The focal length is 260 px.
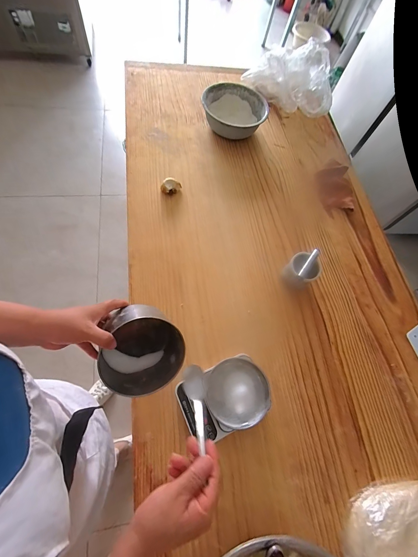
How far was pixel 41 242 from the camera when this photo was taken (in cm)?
140.5

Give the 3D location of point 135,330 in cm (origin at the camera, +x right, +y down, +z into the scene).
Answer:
(-13.5, 9.6, 47.4)

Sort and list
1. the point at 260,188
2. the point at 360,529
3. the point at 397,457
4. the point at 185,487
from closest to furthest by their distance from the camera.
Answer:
the point at 185,487, the point at 360,529, the point at 397,457, the point at 260,188

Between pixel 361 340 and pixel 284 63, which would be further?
pixel 284 63

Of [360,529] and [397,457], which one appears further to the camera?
[397,457]

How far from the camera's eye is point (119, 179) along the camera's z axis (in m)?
1.536

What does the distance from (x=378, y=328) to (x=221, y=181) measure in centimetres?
58.7

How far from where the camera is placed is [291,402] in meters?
0.572

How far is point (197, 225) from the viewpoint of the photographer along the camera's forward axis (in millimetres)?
691

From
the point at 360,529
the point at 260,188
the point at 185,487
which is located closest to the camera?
the point at 185,487

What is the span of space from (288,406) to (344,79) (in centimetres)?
186.3

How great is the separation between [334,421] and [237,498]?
0.256 meters

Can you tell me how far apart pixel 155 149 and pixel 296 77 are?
55.2cm

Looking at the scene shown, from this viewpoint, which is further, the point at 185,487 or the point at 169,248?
the point at 169,248

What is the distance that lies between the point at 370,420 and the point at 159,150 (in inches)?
35.64

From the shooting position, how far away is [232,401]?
0.513 metres

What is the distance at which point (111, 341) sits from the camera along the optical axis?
0.362 metres

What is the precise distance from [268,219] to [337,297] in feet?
0.929

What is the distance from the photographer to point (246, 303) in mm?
644

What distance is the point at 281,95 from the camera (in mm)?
902

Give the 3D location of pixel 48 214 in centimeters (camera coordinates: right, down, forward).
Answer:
(-96.8, -38.6, 155.5)

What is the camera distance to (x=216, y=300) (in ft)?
2.096

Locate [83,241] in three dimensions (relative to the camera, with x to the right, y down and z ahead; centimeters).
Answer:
(-67.1, -19.8, 137.5)
